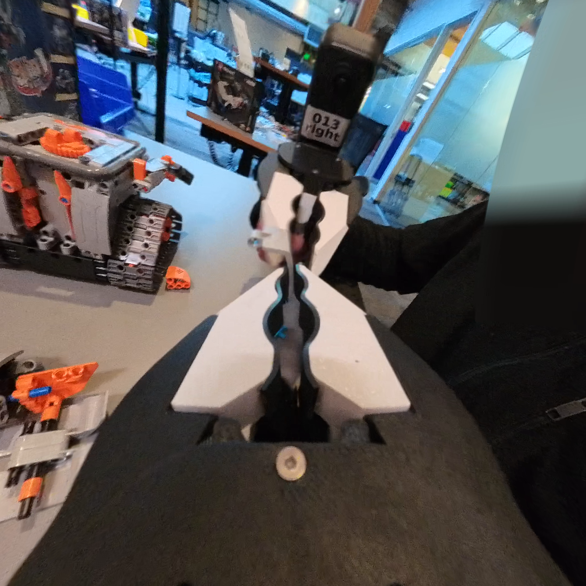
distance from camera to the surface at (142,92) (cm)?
The depth is 318.9 centimetres.
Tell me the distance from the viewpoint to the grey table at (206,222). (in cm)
40.6 centimetres.
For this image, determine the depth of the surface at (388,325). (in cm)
I'd say 174.5 centimetres.
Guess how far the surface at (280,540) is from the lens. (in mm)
Maybe 40 millimetres.
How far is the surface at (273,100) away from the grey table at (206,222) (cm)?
Somewhere around 454.0 centimetres.
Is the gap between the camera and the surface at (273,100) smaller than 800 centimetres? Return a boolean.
True
